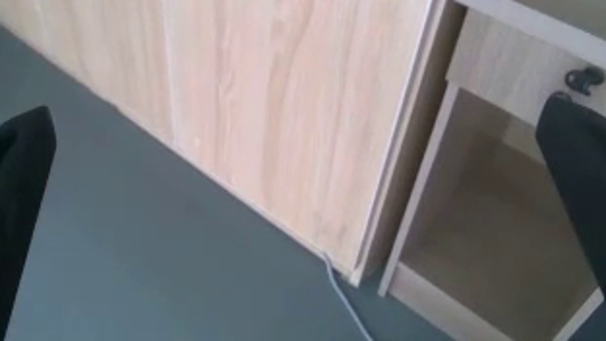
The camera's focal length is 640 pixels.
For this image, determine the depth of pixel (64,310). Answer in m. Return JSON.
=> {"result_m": 1.065}
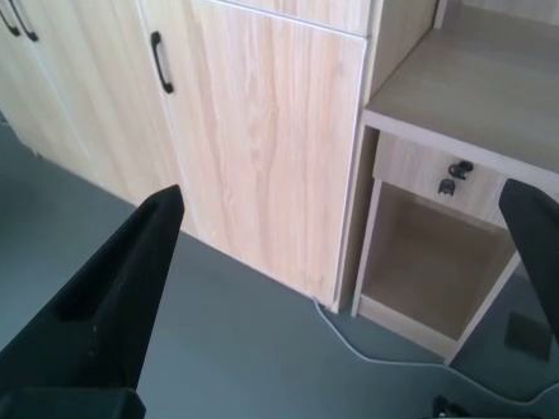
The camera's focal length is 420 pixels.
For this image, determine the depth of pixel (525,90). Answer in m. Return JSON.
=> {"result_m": 0.662}
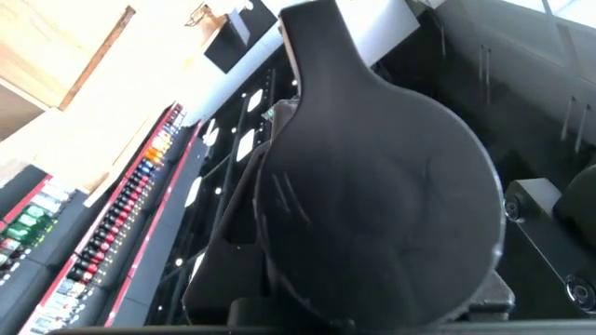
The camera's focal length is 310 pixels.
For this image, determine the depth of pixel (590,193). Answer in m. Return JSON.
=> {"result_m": 0.179}
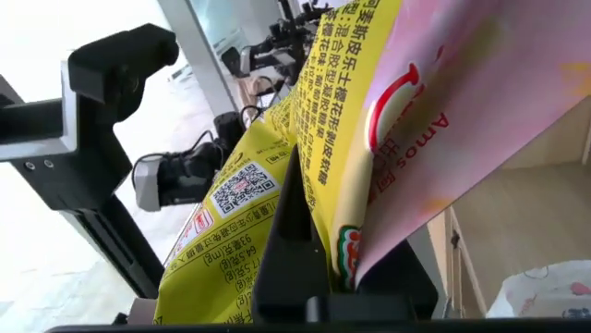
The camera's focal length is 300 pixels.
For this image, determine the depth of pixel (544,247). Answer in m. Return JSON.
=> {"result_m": 0.632}
